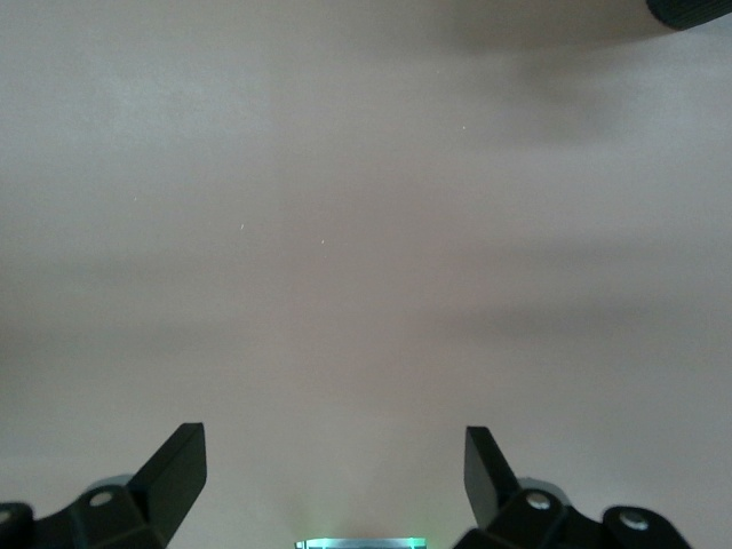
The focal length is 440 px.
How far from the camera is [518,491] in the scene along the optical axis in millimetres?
112

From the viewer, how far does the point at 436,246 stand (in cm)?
53.3

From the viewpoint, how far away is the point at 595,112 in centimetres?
49.0

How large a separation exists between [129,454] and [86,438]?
6.3 centimetres

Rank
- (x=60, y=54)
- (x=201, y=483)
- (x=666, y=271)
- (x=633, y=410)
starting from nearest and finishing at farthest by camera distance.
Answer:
(x=201, y=483), (x=60, y=54), (x=666, y=271), (x=633, y=410)

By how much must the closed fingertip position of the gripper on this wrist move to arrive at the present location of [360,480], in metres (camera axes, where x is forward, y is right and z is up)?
(0.461, -0.001, -0.230)

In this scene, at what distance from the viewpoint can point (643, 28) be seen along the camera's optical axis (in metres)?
0.467

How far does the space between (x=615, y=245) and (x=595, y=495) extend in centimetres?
36.4

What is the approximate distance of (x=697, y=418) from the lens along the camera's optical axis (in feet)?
1.932

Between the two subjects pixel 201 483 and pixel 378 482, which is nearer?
pixel 201 483

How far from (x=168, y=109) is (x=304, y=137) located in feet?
0.513

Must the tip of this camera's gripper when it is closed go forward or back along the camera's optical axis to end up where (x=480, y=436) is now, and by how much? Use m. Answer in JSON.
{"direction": "back", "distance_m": 0.028}

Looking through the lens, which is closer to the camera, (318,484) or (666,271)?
(666,271)

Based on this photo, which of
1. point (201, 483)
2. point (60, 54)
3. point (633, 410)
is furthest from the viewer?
point (633, 410)

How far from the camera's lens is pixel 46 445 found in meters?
0.618

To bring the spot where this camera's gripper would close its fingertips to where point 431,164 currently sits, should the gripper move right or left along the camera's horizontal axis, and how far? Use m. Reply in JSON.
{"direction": "right", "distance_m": 0.083}

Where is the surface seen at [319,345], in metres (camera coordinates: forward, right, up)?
(0.570, -0.063, -0.090)

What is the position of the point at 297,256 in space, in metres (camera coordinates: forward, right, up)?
(0.539, -0.086, 0.024)

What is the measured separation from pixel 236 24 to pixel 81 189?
0.867 ft

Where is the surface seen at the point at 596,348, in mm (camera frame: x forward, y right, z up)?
(565, 292, -92)

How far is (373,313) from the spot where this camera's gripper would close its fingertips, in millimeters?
394

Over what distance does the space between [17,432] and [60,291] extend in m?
0.230

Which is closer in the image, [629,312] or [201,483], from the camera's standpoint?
[201,483]

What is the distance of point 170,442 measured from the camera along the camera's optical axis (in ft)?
0.441

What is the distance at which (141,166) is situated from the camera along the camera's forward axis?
513 millimetres

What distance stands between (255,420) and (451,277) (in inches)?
12.84

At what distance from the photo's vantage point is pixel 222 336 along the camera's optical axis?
56.9 centimetres
